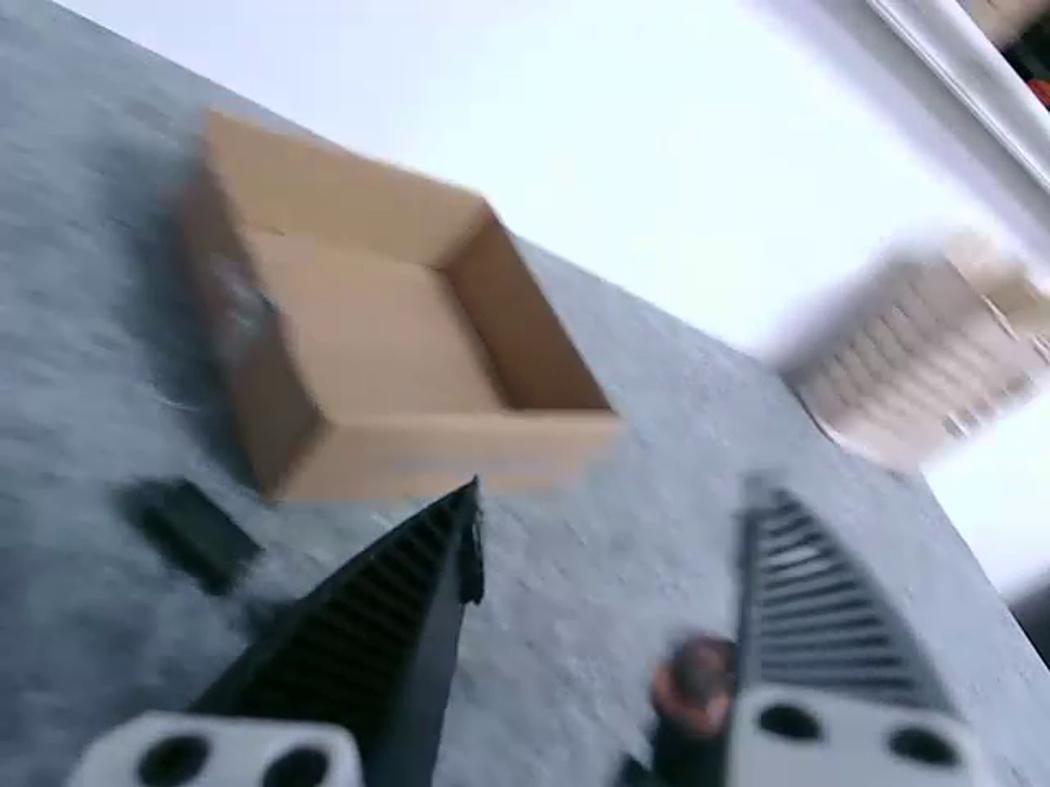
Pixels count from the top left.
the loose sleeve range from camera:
21.5 centimetres
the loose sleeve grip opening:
1.9 centimetres
